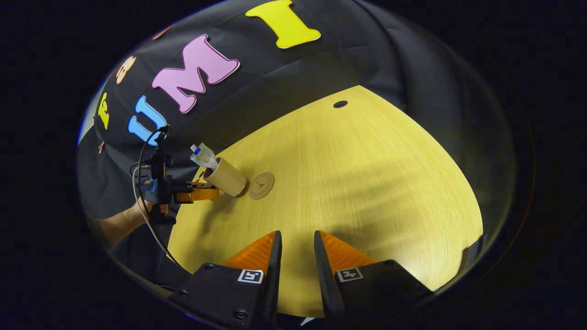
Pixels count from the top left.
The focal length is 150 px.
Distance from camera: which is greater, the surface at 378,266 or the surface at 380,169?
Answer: The surface at 380,169.
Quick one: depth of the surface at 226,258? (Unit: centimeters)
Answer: 27.4 cm.
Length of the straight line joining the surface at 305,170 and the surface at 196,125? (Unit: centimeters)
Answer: 61.9 cm.
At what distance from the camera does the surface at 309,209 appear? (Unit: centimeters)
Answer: 27.1 cm.
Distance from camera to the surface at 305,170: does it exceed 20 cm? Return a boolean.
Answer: True
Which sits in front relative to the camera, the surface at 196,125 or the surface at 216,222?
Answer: The surface at 216,222.
